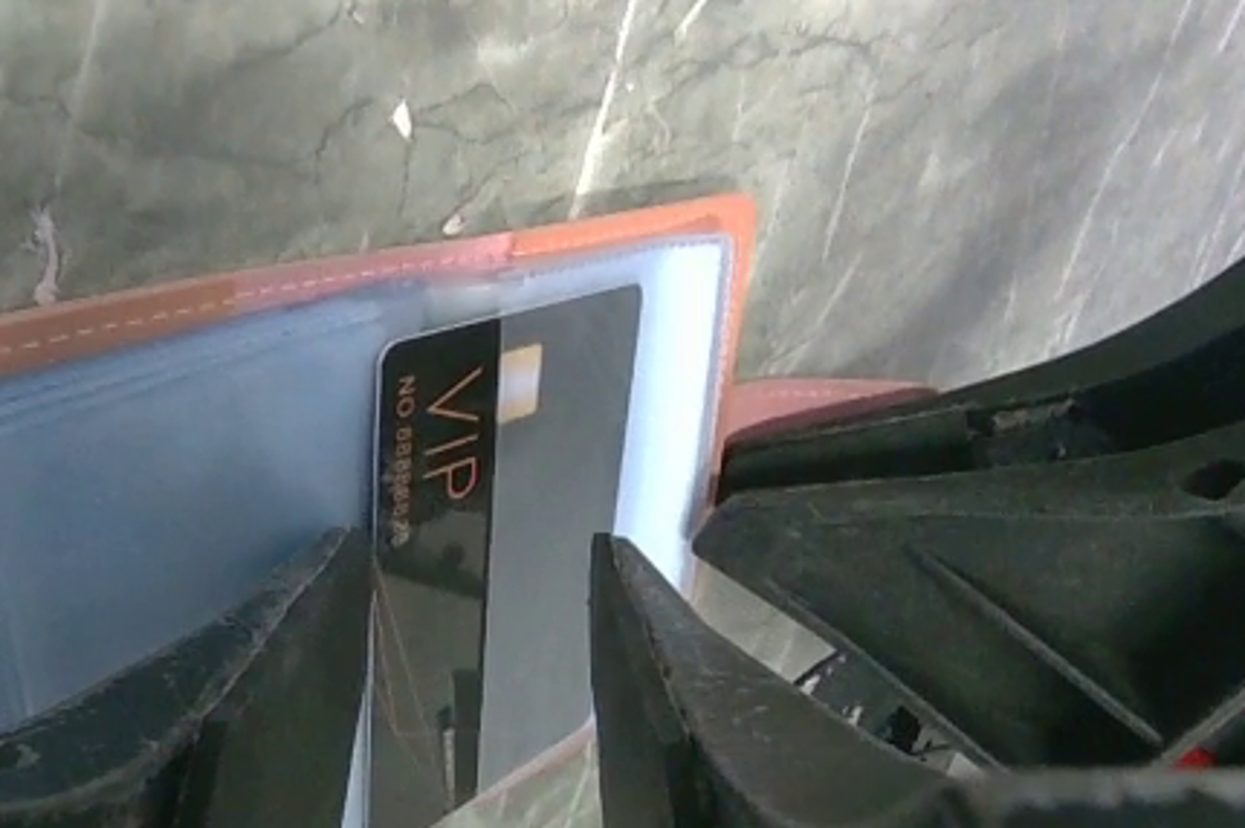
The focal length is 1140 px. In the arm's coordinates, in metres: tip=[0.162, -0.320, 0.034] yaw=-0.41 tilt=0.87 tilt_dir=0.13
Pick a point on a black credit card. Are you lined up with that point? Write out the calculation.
Black credit card: pixel (502, 415)
Going straight down, the gripper lands at: (433, 513)
Gap right in the picture ~ 0.015 m
Gap up in the picture ~ 0.011 m
Picture right, in the arm's axes = (cos(yaw), sin(yaw)) = (cos(-0.41), sin(-0.41)) = (0.917, -0.399)
Picture up, in the arm's axes = (-sin(yaw), cos(yaw)) = (0.399, 0.917)
Move = gap right * picture right + gap up * picture up = 0.015 * (0.917, -0.399) + 0.011 * (0.399, 0.917) = (0.018, 0.004) m
Target = tip + move = (0.162, -0.320) + (0.018, 0.004) = (0.180, -0.316) m
Length of the move = sqrt(0.018**2 + 0.004**2) = 0.018 m
Lined up (within 0.02 m)? 0.018 < 0.02, so yes
